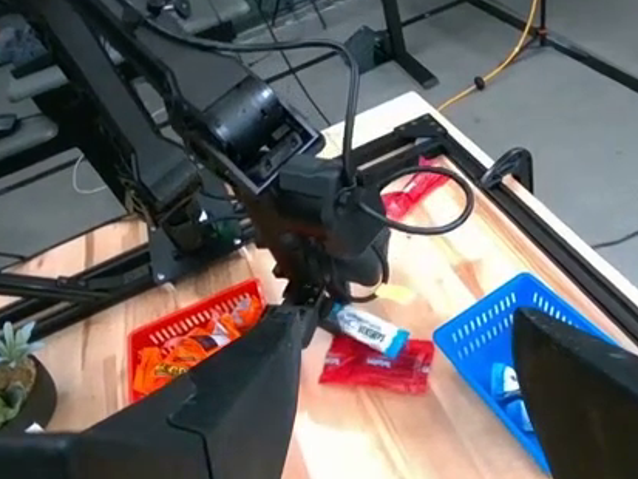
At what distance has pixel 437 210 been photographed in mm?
629

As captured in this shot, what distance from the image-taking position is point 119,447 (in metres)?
0.043

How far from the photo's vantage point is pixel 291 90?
9.180 ft

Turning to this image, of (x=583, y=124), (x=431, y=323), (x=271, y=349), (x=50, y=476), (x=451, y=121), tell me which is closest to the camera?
(x=50, y=476)

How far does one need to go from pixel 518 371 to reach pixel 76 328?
685mm

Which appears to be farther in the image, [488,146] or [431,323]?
[488,146]

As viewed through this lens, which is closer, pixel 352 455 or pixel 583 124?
pixel 352 455

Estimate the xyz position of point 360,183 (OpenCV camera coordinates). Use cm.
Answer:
(3.3, -4.3, 38.7)

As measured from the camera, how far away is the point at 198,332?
544 mm

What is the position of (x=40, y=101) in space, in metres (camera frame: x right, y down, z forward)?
(-0.503, -0.252, 0.963)

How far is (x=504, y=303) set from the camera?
464 millimetres

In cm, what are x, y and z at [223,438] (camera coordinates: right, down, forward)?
(-1.2, 2.5, 6.4)

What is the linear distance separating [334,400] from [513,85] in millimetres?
2164

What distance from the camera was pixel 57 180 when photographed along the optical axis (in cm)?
283.0

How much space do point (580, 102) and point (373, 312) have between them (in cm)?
193.3

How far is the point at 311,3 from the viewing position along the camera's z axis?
350.8 cm

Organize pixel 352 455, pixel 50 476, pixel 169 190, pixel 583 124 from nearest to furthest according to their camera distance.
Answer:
pixel 50 476 → pixel 352 455 → pixel 169 190 → pixel 583 124

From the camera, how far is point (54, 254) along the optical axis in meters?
0.812

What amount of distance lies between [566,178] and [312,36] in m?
2.042

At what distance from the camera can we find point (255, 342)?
8.8cm

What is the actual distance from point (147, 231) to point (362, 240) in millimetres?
466

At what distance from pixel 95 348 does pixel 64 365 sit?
0.130 feet

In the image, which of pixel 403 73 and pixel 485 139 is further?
pixel 403 73
